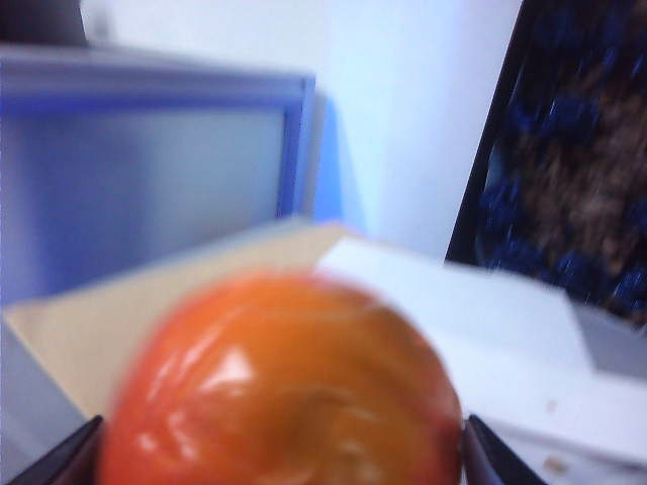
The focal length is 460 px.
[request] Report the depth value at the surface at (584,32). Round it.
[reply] about 44 cm
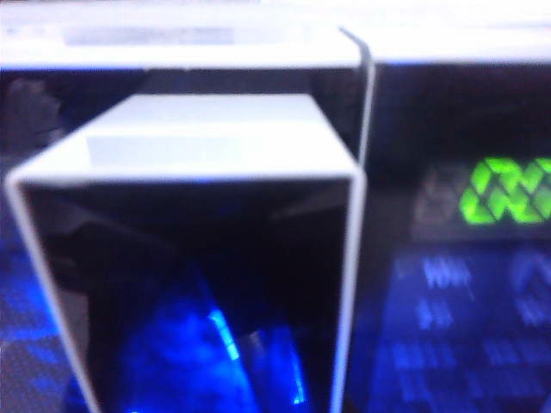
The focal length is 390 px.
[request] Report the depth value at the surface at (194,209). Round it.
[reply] about 6 cm
